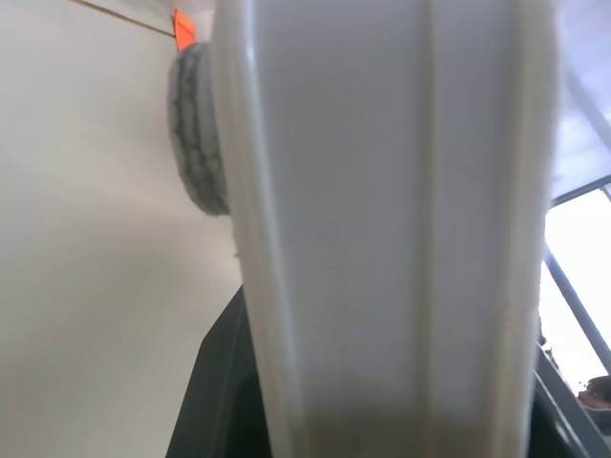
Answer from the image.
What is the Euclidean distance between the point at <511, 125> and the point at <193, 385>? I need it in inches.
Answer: 2.5in or so.
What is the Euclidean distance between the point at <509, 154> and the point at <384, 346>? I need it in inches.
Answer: 1.4in or so.
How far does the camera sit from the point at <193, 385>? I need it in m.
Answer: 0.063m.
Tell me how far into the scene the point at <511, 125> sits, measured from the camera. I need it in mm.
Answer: About 54mm.
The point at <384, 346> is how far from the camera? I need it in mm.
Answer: About 59mm.
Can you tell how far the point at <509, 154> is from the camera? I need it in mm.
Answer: Its depth is about 55mm.
